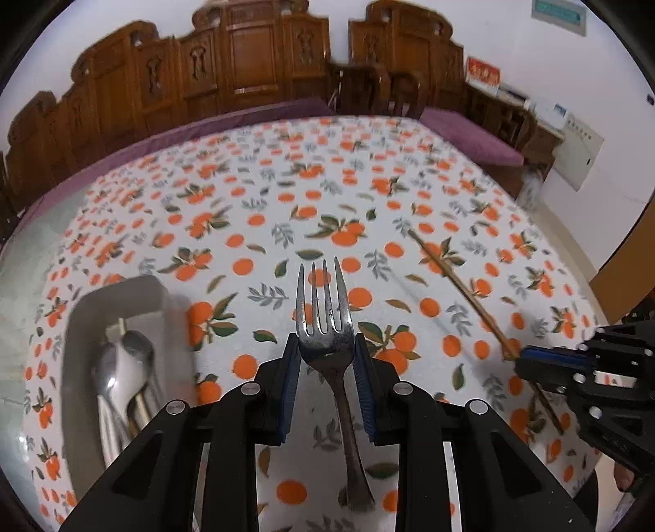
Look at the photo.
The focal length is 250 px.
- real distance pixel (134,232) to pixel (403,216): 0.37 m
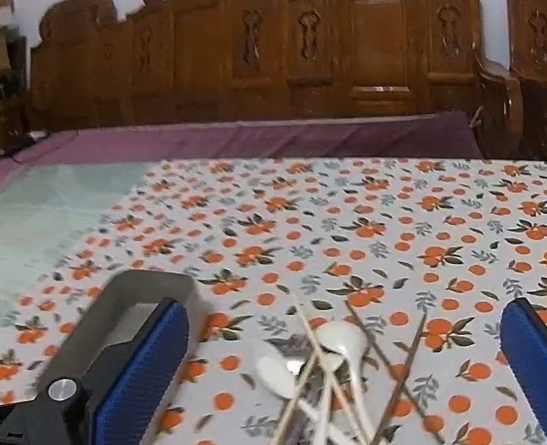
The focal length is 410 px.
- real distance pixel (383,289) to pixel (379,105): 1.01 m
